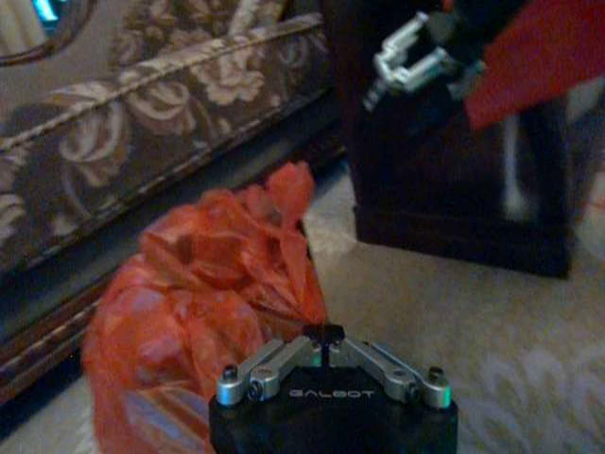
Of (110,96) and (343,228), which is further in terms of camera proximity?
(343,228)

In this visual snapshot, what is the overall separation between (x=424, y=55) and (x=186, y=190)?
2.304 ft

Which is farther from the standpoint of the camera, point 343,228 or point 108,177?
point 343,228

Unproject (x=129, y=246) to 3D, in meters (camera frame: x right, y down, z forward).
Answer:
(-0.440, 0.030, 0.755)

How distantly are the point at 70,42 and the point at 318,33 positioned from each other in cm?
116.4

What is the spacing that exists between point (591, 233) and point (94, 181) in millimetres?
969

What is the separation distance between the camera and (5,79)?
3.976 ft

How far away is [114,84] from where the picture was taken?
26.67 inches

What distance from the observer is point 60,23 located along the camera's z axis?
1.405 m

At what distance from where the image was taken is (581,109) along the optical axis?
1.646 feet

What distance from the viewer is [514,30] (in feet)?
1.459

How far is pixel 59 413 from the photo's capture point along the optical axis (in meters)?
0.675

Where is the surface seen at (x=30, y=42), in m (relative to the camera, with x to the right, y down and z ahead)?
(-1.530, -0.779, 1.695)

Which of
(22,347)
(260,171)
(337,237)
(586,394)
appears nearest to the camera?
(586,394)

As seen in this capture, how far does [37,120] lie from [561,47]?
0.896 m

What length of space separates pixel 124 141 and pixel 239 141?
299 mm

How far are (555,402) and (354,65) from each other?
1.855 feet

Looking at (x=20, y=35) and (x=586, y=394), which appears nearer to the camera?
(x=586, y=394)

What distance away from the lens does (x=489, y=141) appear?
538mm

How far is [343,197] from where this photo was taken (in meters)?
1.078

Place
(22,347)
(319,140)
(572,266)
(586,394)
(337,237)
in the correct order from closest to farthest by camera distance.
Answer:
(586,394) → (572,266) → (22,347) → (337,237) → (319,140)

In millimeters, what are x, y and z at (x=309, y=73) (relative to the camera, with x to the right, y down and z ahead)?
(7, -390, 1019)

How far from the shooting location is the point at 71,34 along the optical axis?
139.6cm
